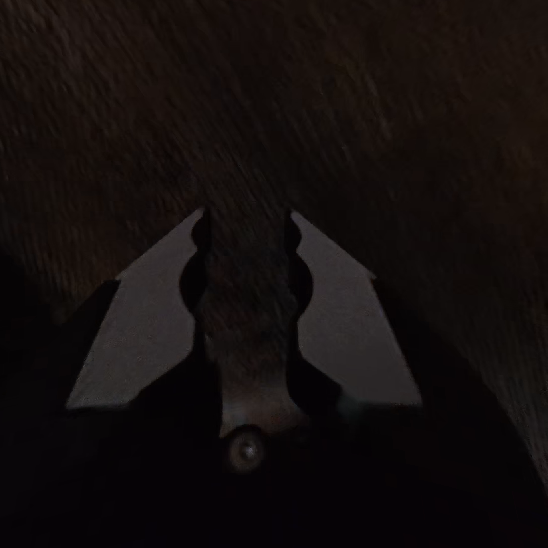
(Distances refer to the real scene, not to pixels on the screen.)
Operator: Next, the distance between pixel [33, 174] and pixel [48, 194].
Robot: 16 millimetres.
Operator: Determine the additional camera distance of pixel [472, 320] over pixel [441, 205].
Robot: 65 millimetres.
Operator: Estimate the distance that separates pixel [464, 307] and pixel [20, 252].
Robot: 370 millimetres.
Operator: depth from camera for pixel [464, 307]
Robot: 301 millimetres.
